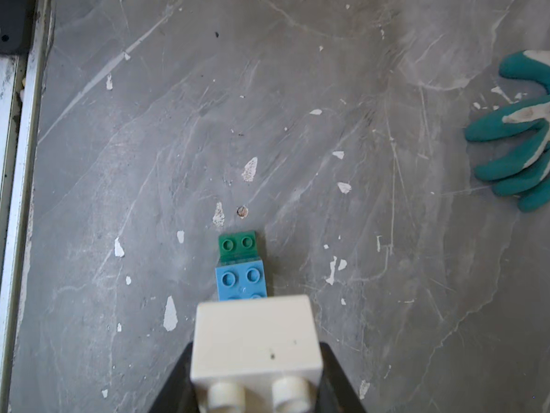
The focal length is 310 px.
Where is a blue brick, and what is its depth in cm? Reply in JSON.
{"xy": [234, 276], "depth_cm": 24.6}
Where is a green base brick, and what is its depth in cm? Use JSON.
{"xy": [238, 245], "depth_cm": 26.5}
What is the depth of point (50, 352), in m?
0.27
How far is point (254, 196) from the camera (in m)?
0.29
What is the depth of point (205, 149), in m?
0.29
